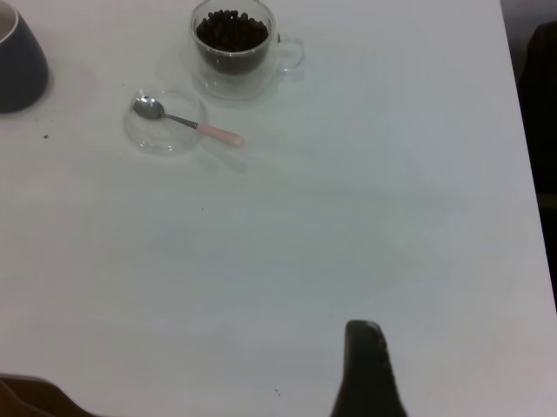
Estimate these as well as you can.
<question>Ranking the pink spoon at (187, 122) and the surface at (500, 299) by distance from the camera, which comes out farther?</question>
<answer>the pink spoon at (187, 122)</answer>
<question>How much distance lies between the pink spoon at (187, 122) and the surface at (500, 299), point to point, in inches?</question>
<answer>14.2 in</answer>
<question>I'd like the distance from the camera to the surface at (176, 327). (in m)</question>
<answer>0.464 m</answer>
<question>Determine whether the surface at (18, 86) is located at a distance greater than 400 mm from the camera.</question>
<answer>yes</answer>
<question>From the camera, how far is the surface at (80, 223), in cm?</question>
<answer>50.7 cm</answer>
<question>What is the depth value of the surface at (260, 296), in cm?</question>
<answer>48.2 cm</answer>
